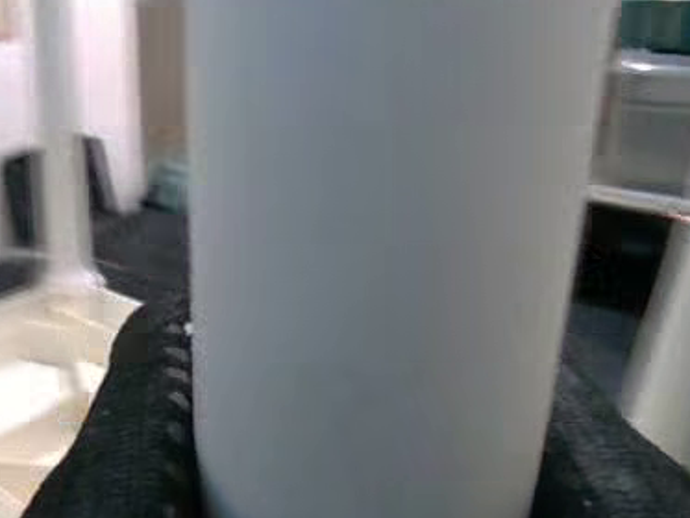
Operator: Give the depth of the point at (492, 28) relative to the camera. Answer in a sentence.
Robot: I'd say 5.5 cm.
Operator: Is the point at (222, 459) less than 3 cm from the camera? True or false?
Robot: False.
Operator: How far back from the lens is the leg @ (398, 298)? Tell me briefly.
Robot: Estimated at 5.5 cm.
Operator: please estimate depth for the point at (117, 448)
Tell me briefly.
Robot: Close to 6.0 cm.
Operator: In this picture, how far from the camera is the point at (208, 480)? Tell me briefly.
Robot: About 6.1 cm from the camera.
